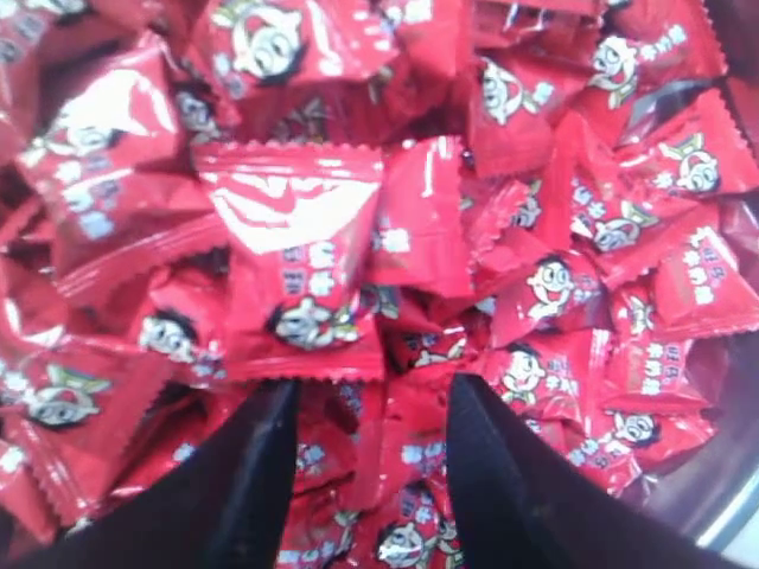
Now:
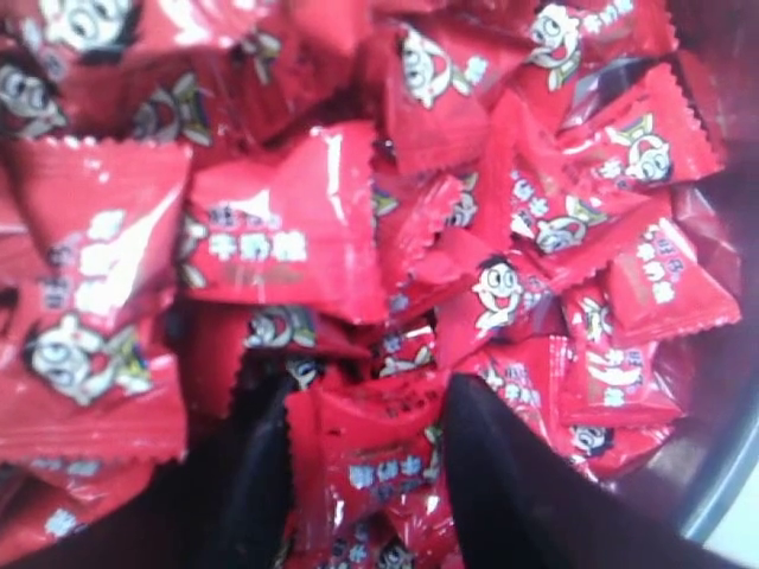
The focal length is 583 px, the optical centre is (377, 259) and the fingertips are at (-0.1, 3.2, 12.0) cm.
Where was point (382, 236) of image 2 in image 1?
[461, 230]
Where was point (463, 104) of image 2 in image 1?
[531, 122]
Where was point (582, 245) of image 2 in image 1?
[636, 245]
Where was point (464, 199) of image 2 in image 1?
[529, 202]
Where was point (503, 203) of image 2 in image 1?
[564, 207]
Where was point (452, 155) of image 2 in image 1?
[520, 164]
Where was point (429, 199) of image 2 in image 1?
[499, 200]
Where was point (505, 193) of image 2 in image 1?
[566, 198]
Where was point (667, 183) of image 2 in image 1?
[714, 193]
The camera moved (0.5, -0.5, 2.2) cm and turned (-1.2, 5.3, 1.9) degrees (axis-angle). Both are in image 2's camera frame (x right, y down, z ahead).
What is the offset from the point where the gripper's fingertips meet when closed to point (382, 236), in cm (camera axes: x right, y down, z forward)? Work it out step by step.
In image 1: (461, 230)
Lens distortion: small
Corrected for the turn = (461, 230) rotated by (1.2, -5.3, -1.9) degrees = (405, 216)
Shift in x = 405 - 382 = 23 px
Pixels from centre = 405 - 377 = 28 px
Depth = (focal length * move right - pixels from centre * move ahead) / shift = (583 * 0.5 - 28 * 2.2) / 23 = (291.5 - 61.6) / 23 = 229.9 / 23 = 10.0 cm
Right of the camera = (x - centre x) * depth / focal length = (382 - 377) * 10.0 / 583 = 0.1 cm
Down from the camera = (y - centre y) * depth / focal length = (236 - 259) * 10.0 / 583 = -0.4 cm
Offset = (right, down, depth) - fingertips = (0.1, -0.4, 10.0) - (-0.1, 3.2, 12.0) = (0.2, -3.6, -2.0) cm
Would closing now pinch that exact spot? no
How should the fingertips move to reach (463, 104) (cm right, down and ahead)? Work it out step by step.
In image 1: (531, 122)
Lens distortion: small
Corrected for the turn = (531, 122) rotated by (1.2, -5.3, -1.9) degrees = (470, 108)
Shift in x = 470 - 463 = 7 px, too small to triangulate
Depth ~ 10.2 cm
Right of the camera = (x - centre x) * depth / focal length = (463 - 377) * 10.2 / 583 = 1.5 cm
Down from the camera = (y - centre y) * depth / focal length = (104 - 259) * 10.2 / 583 = -2.7 cm
Offset = (right, down, depth) - fingertips = (1.5, -2.7, 10.2) - (-0.1, 3.2, 12.0) = (1.6, -5.9, -1.8) cm
Would closing now pinch that exact spot? no
